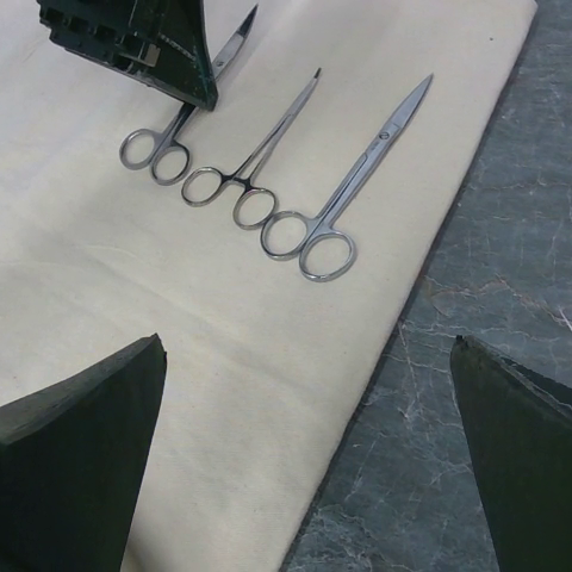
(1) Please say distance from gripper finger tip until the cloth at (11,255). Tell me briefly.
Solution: The fingertips are 23.5 centimetres from the cloth at (11,255).
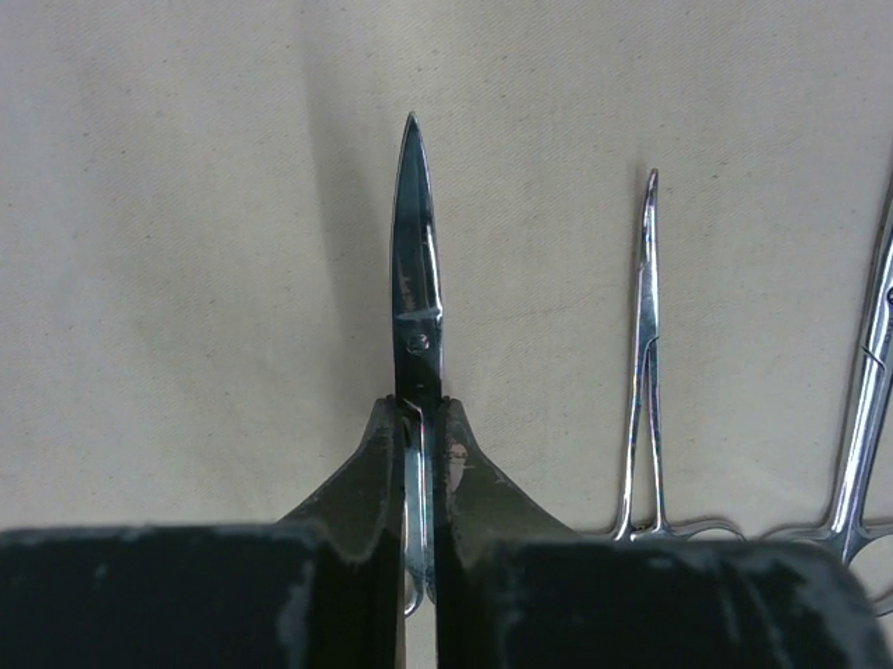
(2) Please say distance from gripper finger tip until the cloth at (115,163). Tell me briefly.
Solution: The fingertips are 8.9 centimetres from the cloth.
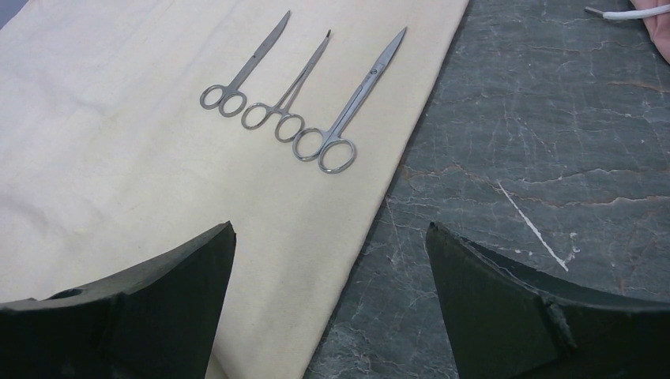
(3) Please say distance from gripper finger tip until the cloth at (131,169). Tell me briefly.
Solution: The fingertips are 24.7 centimetres from the cloth at (131,169).
